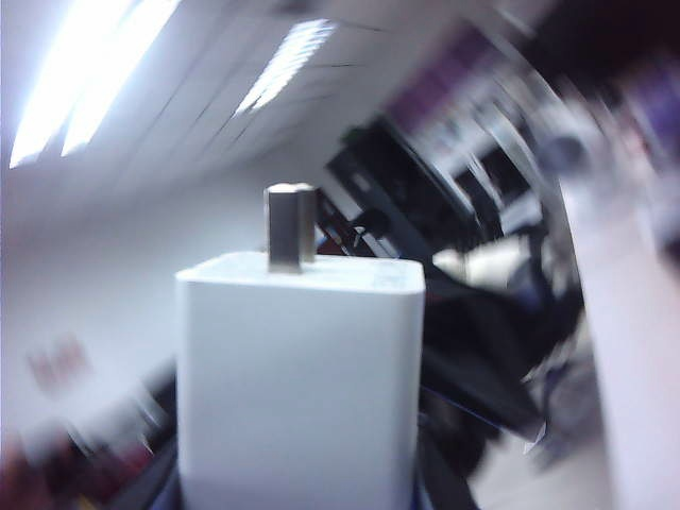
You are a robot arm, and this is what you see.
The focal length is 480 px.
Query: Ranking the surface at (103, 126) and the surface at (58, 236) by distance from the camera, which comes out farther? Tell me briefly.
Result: The surface at (58, 236) is further.
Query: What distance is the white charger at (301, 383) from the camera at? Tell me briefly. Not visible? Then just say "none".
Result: 9 centimetres.
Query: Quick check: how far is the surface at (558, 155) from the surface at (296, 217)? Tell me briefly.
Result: Best guess: 153 centimetres.
